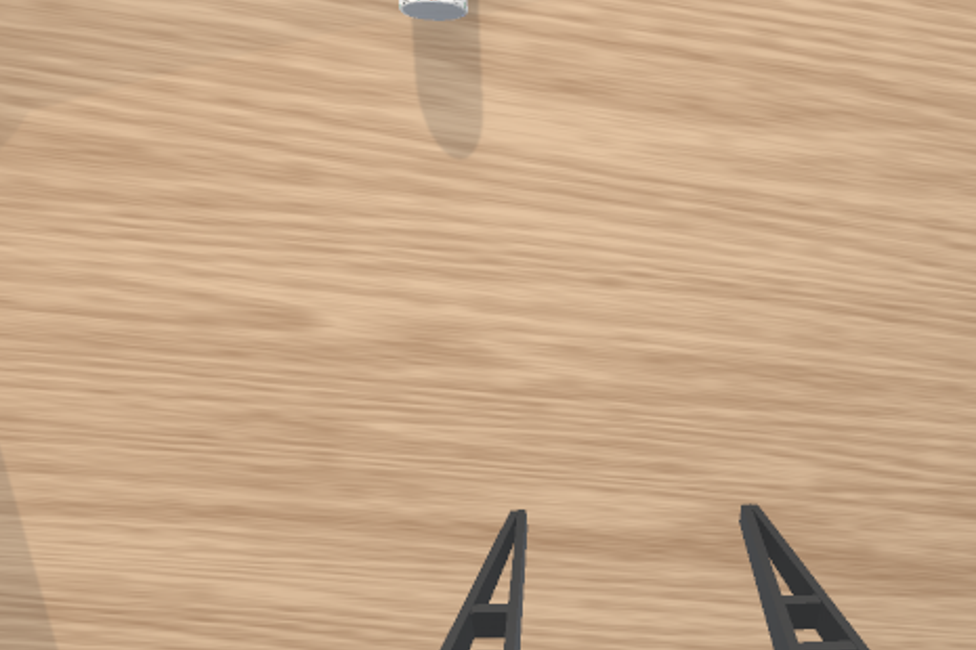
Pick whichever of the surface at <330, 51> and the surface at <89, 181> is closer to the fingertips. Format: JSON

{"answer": "surface at <330, 51>"}

